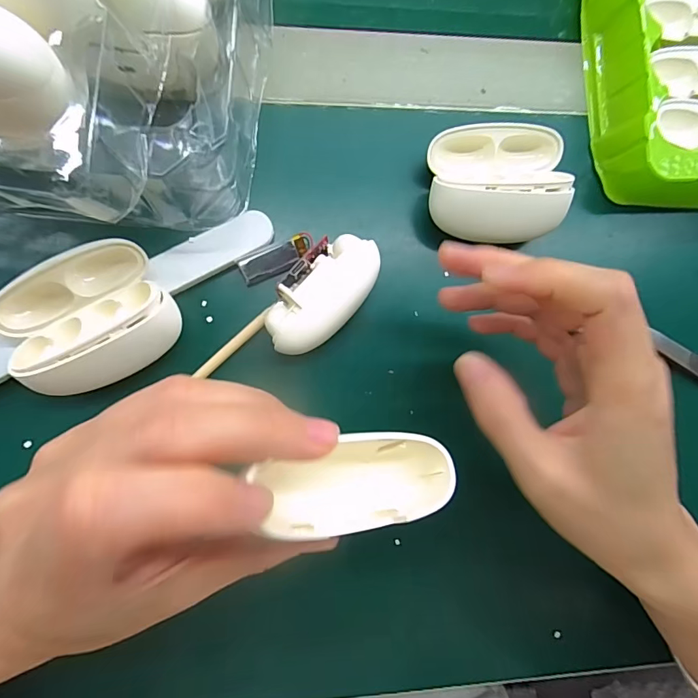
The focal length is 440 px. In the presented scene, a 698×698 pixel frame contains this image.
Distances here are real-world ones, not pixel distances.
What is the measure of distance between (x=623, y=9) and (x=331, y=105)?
156 millimetres

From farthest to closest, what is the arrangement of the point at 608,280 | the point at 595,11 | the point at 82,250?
1. the point at 595,11
2. the point at 82,250
3. the point at 608,280

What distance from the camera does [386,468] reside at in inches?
6.14

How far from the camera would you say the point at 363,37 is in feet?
0.768

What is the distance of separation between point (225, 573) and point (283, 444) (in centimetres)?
5.5

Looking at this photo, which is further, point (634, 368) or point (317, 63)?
point (317, 63)

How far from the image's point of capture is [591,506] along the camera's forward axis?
0.503 feet

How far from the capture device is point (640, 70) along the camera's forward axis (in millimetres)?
223

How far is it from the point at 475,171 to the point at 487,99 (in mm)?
56

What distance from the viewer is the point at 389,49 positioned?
23.5 cm

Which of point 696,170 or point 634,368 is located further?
point 696,170

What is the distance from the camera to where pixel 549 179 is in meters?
0.213

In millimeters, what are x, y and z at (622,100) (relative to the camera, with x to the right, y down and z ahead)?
(142, -128, 230)

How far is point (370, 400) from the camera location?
0.227 m

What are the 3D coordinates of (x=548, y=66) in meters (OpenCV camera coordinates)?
(0.109, -0.155, 0.243)

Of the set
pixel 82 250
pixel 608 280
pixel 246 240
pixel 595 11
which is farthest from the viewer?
pixel 595 11

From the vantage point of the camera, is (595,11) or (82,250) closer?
(82,250)

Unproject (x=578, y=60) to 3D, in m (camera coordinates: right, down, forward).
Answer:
(0.126, -0.159, 0.245)

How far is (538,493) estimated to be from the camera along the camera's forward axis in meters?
0.159

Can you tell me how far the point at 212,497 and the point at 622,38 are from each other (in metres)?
0.289

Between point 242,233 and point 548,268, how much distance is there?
140 mm

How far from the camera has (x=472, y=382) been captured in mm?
168

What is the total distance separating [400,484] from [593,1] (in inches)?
10.82
